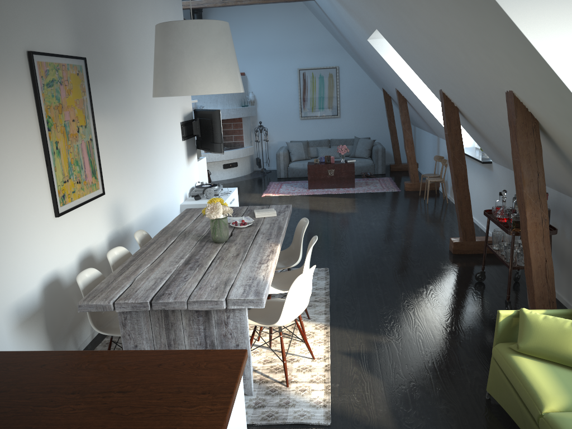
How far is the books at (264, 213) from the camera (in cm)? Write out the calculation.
Opposite edges: (254, 213), (276, 211)
Physical span: about 21.4 cm
Apparent span = sqrt((276 - 254)^2 + (213 - 211)^2) = 22 px
Focal length: about 500 px
Depth = focal length * physical span / apparent span = 500 * 21.4 / 22 = 486.4 cm
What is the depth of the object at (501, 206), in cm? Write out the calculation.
Opposite edges: (505, 189), (500, 222)
Physical span: about 28.9 cm
Apparent span = sqrt((505 - 500)^2 + (222 - 189)^2) = 33 px
Depth = focal length * physical span / apparent span = 500 * 28.9 / 33 = 437.9 cm
